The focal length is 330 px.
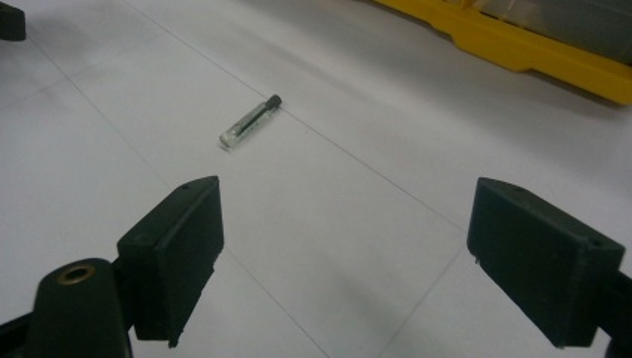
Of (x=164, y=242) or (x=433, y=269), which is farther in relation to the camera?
(x=433, y=269)

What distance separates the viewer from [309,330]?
0.148 m

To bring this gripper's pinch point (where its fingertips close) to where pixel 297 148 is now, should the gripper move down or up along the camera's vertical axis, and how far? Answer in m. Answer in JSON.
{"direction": "up", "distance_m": 0.026}

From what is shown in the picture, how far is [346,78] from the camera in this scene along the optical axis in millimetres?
249

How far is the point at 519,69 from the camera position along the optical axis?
9.39 inches

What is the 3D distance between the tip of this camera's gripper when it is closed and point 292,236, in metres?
0.071

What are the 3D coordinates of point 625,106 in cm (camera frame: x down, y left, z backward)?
(-4.9, -20.9, -21.8)

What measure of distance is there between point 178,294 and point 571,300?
0.082 metres

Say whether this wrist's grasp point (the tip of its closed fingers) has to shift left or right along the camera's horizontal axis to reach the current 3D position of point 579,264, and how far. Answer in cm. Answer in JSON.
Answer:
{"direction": "right", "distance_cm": 4.4}

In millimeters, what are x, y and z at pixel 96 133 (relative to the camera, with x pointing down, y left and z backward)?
(-32, 154, -227)

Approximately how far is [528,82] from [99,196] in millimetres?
303

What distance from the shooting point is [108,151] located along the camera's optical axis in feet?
0.711

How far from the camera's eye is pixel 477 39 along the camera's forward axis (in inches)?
9.70

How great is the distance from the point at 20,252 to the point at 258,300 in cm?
13.6

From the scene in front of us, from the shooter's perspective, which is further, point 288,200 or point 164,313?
point 288,200

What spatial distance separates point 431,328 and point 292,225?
84 millimetres

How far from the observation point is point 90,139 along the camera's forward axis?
223 millimetres

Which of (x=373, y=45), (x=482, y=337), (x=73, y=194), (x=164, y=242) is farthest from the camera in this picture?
(x=373, y=45)

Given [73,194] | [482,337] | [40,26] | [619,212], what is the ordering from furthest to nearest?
[40,26], [73,194], [619,212], [482,337]

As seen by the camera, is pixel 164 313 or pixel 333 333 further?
pixel 333 333

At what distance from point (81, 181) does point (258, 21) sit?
204 millimetres

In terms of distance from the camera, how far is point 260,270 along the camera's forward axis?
165mm

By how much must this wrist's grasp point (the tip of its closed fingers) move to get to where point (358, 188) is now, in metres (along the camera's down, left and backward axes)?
(-0.001, -0.016, -0.078)

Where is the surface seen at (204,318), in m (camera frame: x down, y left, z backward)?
(0.066, 0.052, -0.153)

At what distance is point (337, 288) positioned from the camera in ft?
0.519

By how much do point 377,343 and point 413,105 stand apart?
15.7cm

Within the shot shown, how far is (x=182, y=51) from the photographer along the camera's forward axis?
11.04 inches
